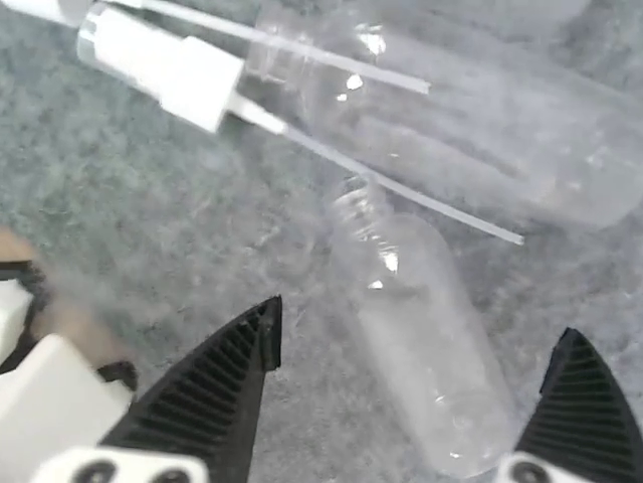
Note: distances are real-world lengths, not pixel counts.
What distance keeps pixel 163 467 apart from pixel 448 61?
14.4cm

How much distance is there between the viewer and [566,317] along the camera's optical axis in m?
0.192

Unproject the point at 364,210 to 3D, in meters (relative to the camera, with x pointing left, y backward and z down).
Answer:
(-0.012, -0.170, -0.012)

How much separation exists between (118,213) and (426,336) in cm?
13.0

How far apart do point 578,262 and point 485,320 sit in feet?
0.141

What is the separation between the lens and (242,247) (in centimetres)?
17.3

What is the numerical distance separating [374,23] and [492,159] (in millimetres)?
63

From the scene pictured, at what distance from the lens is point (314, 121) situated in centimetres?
15.8

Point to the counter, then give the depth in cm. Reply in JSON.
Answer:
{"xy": [152, 230], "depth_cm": 16.9}

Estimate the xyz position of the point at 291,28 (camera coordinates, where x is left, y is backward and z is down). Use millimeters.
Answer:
(13, -148, -70)

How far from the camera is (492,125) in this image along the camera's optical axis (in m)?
0.162

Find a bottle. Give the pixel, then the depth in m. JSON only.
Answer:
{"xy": [407, 292], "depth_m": 0.183}

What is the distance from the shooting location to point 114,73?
14.5 centimetres

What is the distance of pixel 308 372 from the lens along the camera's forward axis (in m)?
0.196

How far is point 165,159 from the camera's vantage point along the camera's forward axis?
16.0cm

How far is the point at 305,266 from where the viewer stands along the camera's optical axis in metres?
0.177
